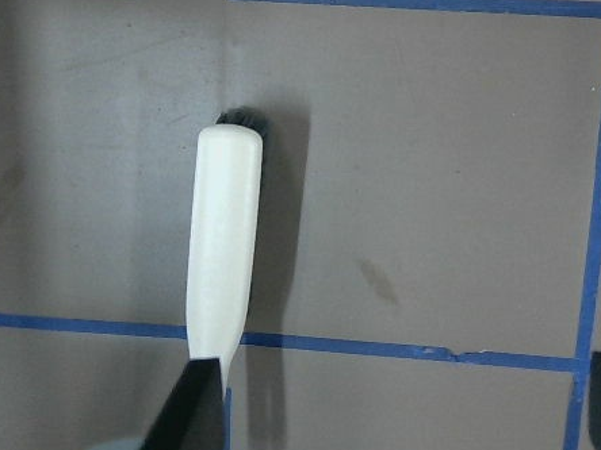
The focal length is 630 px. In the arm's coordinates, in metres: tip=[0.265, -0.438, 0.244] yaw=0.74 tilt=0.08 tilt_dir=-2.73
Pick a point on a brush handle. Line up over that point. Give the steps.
Brush handle: pixel (230, 149)
Going straight down, the gripper lands at: (402, 198)
Offset right in the picture: about -0.098 m
Offset up in the picture: about 0.039 m
Picture right, in the arm's axes = (cos(yaw), sin(yaw)) = (cos(0.74), sin(0.74)) = (0.738, 0.674)
Picture up, in the arm's axes = (-sin(yaw), cos(yaw)) = (-0.674, 0.738)
Move = offset right * picture right + offset up * picture up = -0.098 * (0.738, 0.674) + 0.039 * (-0.674, 0.738) = (-0.099, -0.037) m
New position = tip + move = (0.265, -0.438) + (-0.099, -0.037) = (0.166, -0.475) m
Length of the move = sqrt((-0.099)^2 + (-0.037)^2) = 0.106 m
Lined up to begin with (within 0.02 m)? 0.106 >= 0.02, so no
